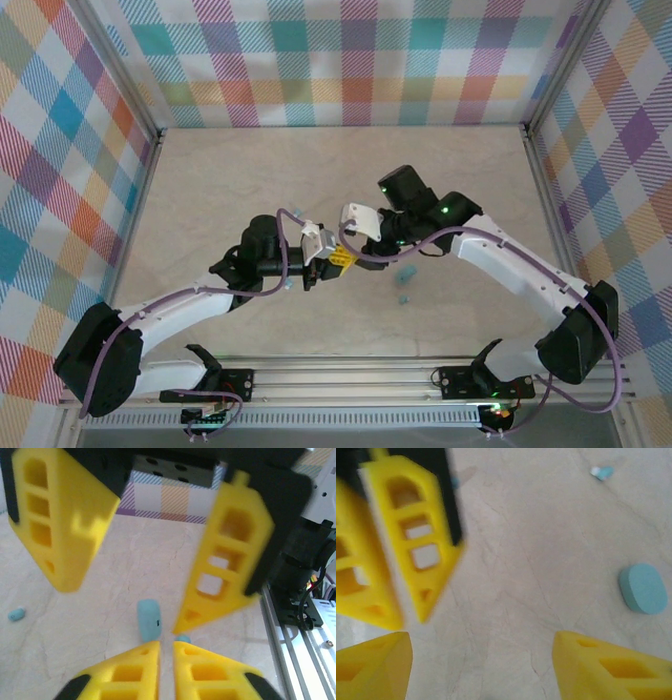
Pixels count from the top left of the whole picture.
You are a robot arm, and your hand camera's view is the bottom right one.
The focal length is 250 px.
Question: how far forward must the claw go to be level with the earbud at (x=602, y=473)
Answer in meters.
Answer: 0.272

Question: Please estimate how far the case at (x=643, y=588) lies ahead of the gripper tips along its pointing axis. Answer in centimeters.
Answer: 16.9

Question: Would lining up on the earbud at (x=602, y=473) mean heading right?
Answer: yes

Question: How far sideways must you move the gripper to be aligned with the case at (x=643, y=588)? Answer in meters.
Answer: right 0.186

